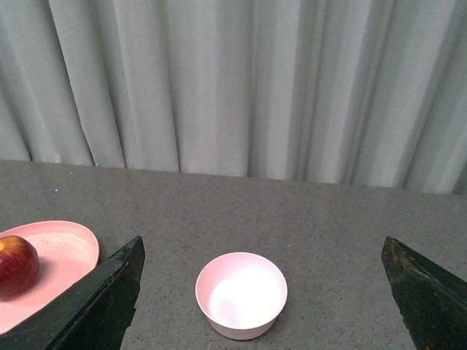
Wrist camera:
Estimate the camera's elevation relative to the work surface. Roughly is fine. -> roughly 37cm
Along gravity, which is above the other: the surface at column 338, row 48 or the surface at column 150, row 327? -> the surface at column 338, row 48
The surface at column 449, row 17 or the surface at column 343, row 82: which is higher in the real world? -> the surface at column 449, row 17
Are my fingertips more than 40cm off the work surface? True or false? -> false
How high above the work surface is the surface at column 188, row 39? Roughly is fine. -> roughly 31cm
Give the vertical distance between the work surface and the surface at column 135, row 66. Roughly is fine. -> roughly 26cm
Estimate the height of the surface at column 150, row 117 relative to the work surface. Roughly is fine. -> roughly 15cm
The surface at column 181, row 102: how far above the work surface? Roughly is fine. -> roughly 17cm
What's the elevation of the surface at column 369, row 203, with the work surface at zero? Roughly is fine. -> roughly 0cm
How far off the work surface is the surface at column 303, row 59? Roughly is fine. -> roughly 27cm
